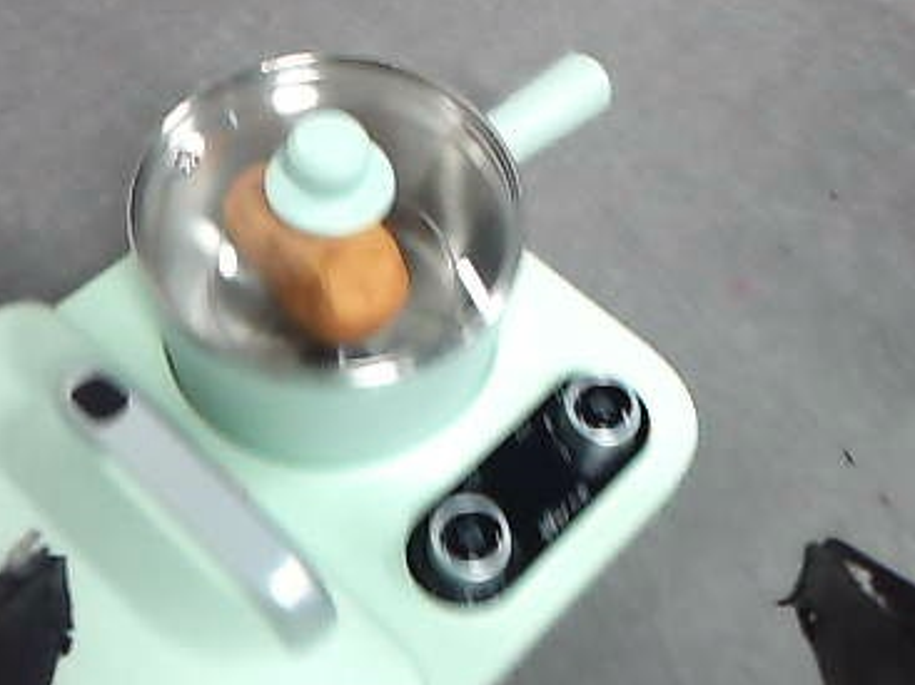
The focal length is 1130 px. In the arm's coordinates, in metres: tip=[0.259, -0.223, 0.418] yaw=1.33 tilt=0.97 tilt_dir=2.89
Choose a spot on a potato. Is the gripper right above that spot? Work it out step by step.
Potato: at (312, 260)
Going straight down, the gripper lands: below the picture
Error right in the picture ≈ -0.046 m
Error up in the picture ≈ 0.225 m
Picture right, in the arm's axes = (cos(yaw), sin(yaw)) = (cos(1.33), sin(1.33)) = (0.238, 0.971)
Picture up, in the arm's axes = (-sin(yaw), cos(yaw)) = (-0.971, 0.238)
Move = error right × picture right + error up × picture up = -0.046 × (0.238, 0.971) + 0.225 × (-0.971, 0.238) = (-0.229, 0.009) m
Target = tip + move = (0.259, -0.223) + (-0.229, 0.009) = (0.030, -0.214) m
Length of the move = √((-0.229)² + 0.009²) = 0.229 m
Lined up (within 0.02 m)? 0.229 ≥ 0.02, so no
